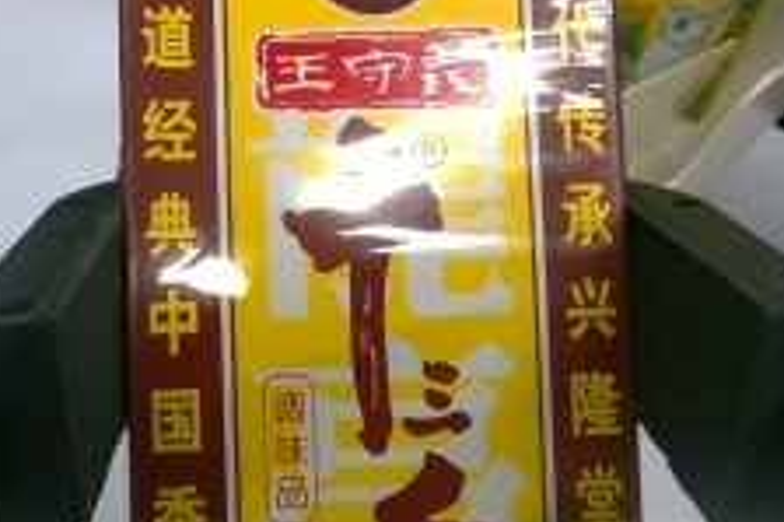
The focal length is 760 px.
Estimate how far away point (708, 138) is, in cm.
22.3
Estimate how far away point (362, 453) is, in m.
0.079
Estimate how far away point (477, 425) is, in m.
0.080
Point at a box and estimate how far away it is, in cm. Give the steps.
Pixel: (386, 492)
Edges: (131, 274), (625, 260)
Size in pixels = sqrt((625 - 131)^2 + (274 - 260)^2) = 494 px
Actual size: about 5.2 cm
Distance = focal length * actual size / size in pixels = 760 * 5.2 / 494 = 8.0 cm
